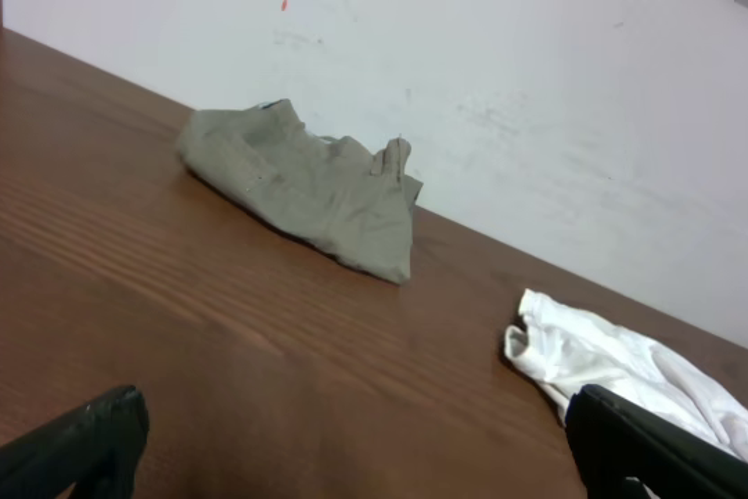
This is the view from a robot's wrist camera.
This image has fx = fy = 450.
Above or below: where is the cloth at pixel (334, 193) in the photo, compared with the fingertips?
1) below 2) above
2) above
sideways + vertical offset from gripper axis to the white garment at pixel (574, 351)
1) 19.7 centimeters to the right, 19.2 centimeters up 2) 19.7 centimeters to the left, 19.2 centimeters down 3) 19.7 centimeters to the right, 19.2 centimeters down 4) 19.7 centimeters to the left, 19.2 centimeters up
3) 19.7 centimeters to the right, 19.2 centimeters down
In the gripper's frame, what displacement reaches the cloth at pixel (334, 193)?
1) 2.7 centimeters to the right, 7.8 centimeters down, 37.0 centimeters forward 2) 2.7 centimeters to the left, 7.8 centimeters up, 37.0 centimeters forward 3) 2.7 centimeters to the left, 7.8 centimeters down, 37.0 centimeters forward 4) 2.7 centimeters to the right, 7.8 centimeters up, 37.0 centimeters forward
3) 2.7 centimeters to the left, 7.8 centimeters down, 37.0 centimeters forward
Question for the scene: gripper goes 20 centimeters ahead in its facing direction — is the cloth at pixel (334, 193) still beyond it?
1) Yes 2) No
1) Yes
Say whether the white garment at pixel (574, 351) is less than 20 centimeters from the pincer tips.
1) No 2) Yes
1) No
